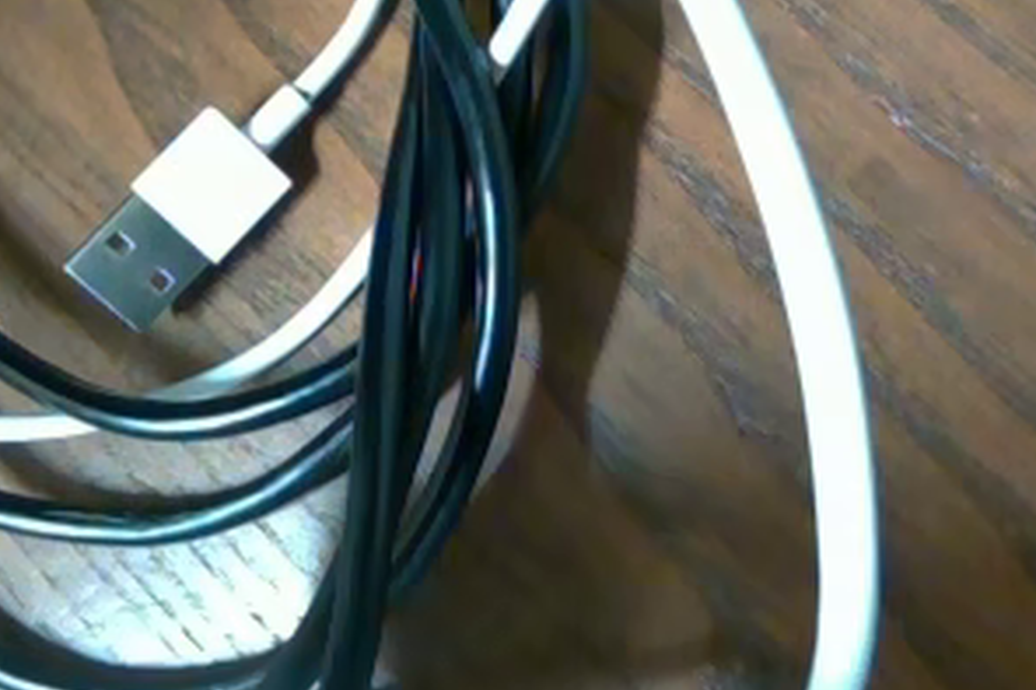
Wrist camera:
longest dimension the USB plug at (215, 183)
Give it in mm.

In real life, the USB plug at (215, 183) is about 27 mm long.

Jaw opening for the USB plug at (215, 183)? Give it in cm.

Measured across, the USB plug at (215, 183) comes to 1.5 cm.

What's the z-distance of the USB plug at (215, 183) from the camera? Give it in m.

The camera is separated from the USB plug at (215, 183) by 0.139 m.

